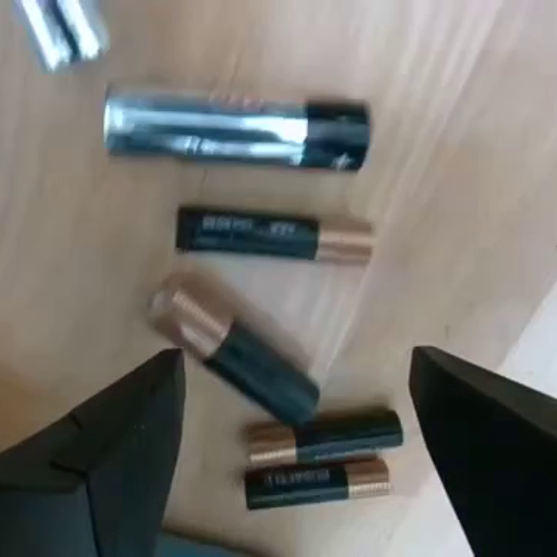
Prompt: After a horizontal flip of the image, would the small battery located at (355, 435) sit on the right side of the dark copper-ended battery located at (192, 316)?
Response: no

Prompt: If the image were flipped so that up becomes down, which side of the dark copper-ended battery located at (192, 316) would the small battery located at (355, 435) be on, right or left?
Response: right

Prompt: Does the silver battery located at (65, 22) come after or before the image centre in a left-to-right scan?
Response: before

